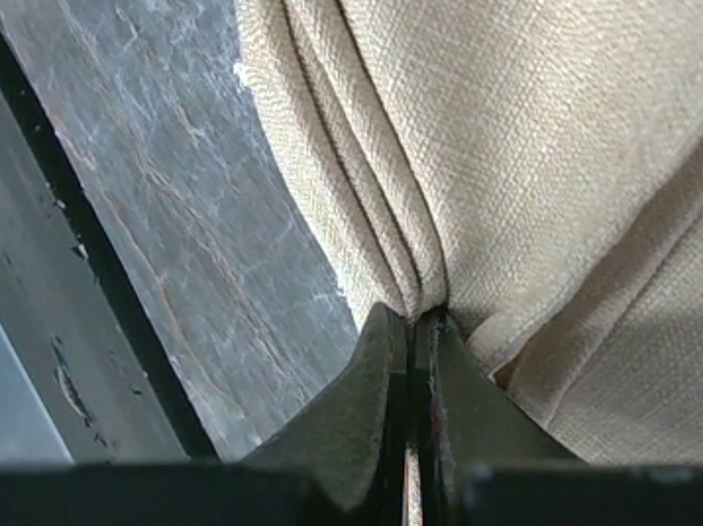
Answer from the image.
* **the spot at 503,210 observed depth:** 12.2 cm
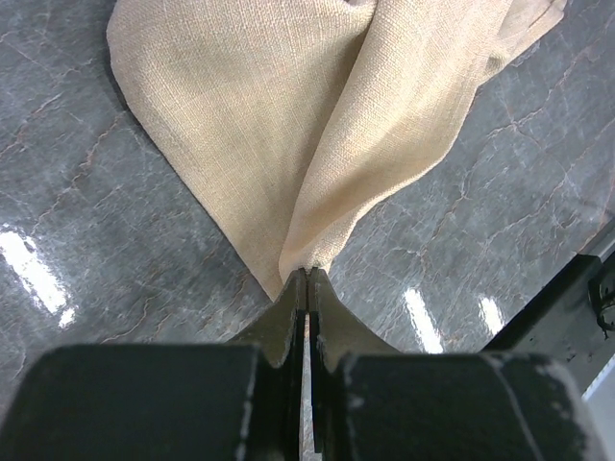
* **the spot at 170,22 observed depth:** 13.2 cm
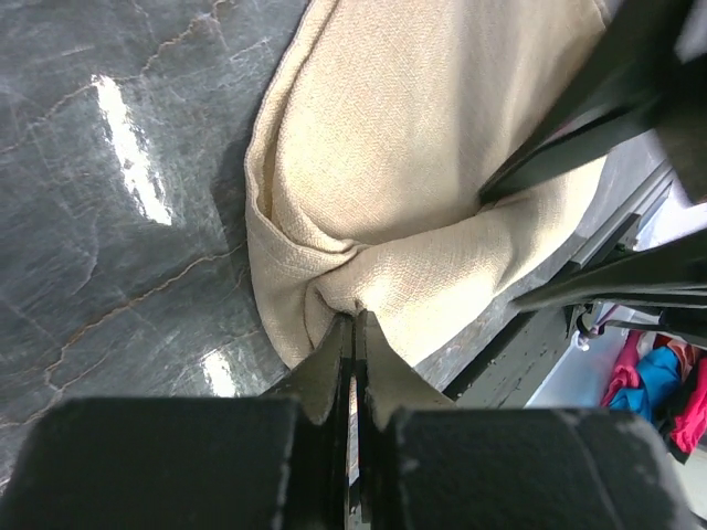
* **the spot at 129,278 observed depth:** 11.2 cm
